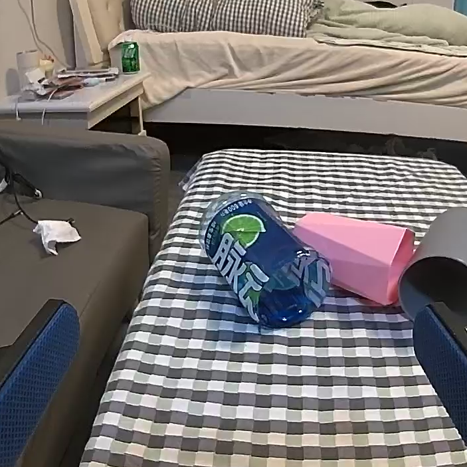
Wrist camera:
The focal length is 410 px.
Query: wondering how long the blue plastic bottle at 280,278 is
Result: 119 millimetres
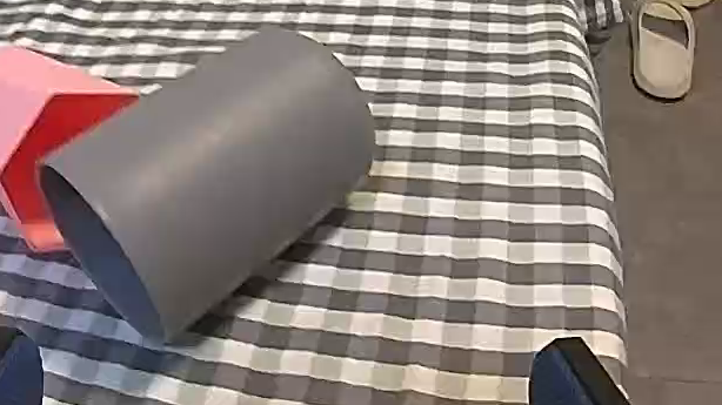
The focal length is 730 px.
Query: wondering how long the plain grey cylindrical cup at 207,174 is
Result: 116 millimetres
